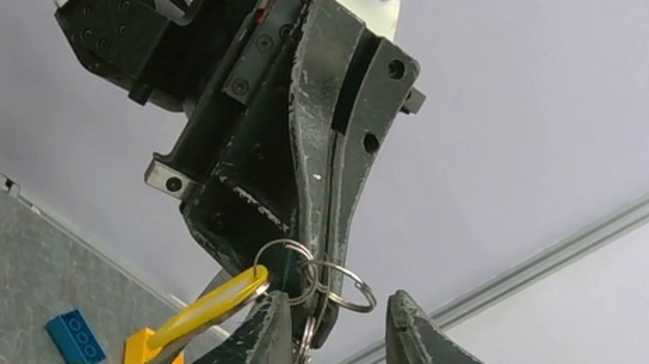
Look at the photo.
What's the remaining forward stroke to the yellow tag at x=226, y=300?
1.9 centimeters
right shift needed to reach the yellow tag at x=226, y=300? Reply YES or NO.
NO
